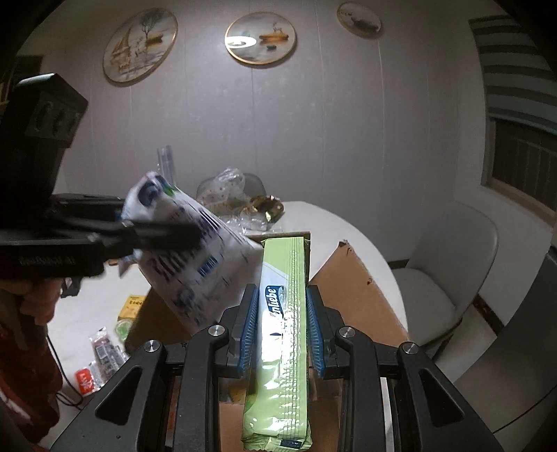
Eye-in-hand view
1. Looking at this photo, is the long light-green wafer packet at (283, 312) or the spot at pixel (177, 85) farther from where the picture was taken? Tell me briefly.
Looks like the spot at pixel (177, 85).
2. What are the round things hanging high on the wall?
They are decorative plates with painted scenes on them.
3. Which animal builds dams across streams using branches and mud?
The beaver
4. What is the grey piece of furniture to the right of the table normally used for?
Sitting on
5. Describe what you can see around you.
A light-green packet is held upright in front of an open cardboard box on a white table, with a white plastic bag and some small packages nearby. A hand is holding a black device on the left. Behind the table are grey chairs, a pale wall with round decorative plates, and a window with a striped shade.
